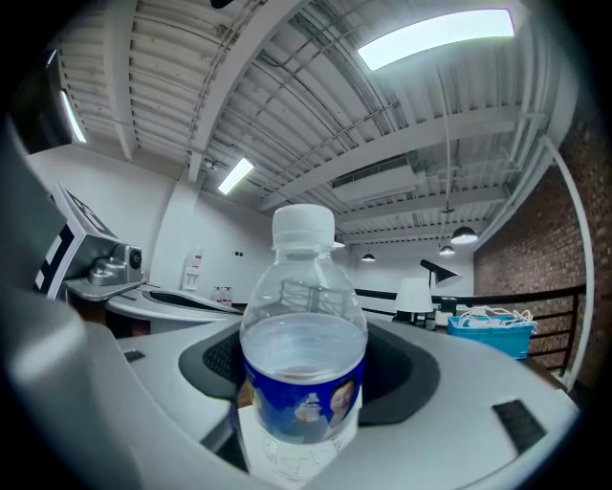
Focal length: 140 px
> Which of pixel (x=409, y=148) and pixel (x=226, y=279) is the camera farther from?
Pixel (x=226, y=279) is deeper.
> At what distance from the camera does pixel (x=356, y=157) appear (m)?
Estimated at 1.75 m.
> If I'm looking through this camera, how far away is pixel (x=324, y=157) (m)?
Estimated at 2.03 m.
